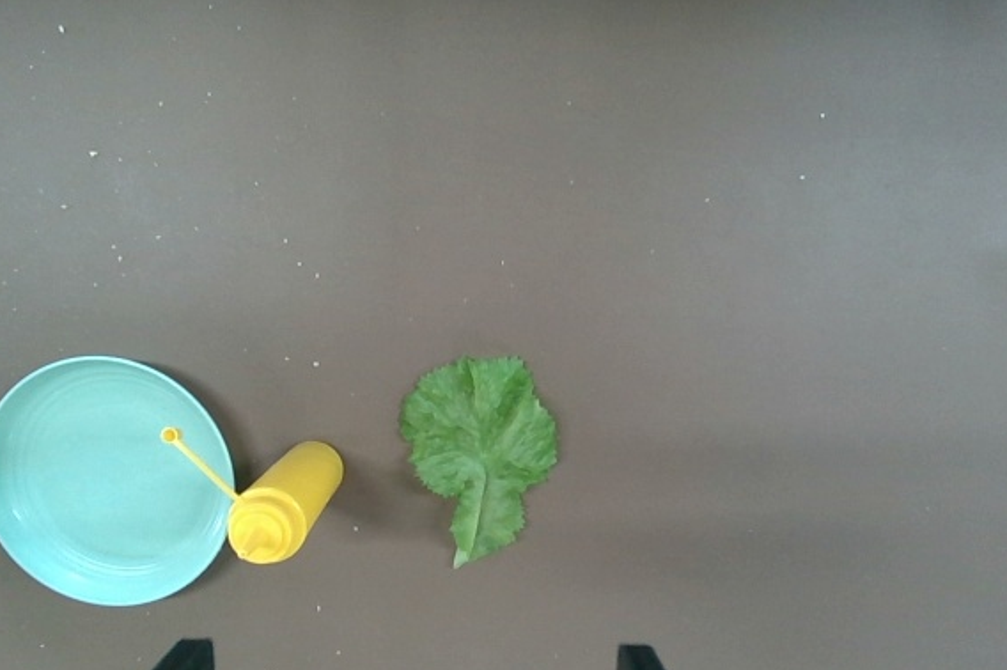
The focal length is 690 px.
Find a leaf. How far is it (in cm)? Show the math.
Position in the image: (476, 424)
Endpoints: (450, 364), (520, 531)
Size in pixels = sqrt((520 - 450)^2 + (531 - 364)^2) = 181 px
Physical size: about 14.5 cm
Distance = focal length * physical size / size in pixels = 690 * 14.5 / 181 = 55.3 cm
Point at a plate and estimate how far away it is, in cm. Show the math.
Position in the image: (98, 506)
Endpoints: (104, 357), (104, 603)
Size in pixels = 603 - 357 = 246 px
Physical size: about 19.7 cm
Distance = focal length * physical size / size in pixels = 690 * 19.7 / 246 = 55.3 cm
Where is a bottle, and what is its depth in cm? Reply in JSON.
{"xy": [272, 518], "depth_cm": 39.7}
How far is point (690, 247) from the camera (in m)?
0.521
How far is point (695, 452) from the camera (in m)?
0.546
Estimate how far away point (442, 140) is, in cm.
50.9
